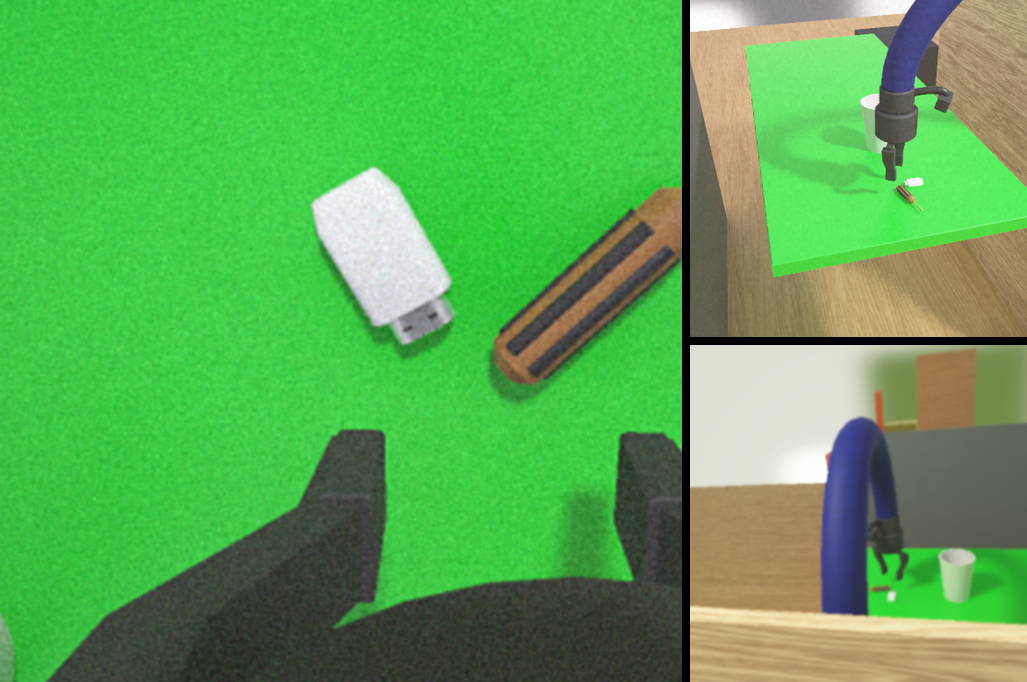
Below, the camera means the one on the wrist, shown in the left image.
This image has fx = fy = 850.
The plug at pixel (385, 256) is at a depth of 18 cm.
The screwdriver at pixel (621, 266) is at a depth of 17 cm.
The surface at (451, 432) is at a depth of 20 cm.
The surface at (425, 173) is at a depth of 18 cm.
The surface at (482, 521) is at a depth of 21 cm.
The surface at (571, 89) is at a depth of 17 cm.
